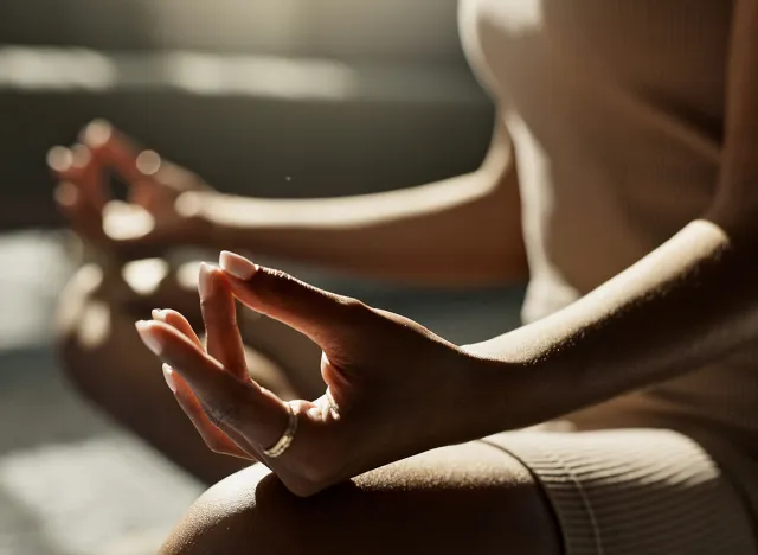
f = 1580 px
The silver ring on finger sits 0.582 m from the camera.
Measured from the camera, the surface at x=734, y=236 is 0.678 m away.
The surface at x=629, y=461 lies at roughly 0.710 m from the camera.
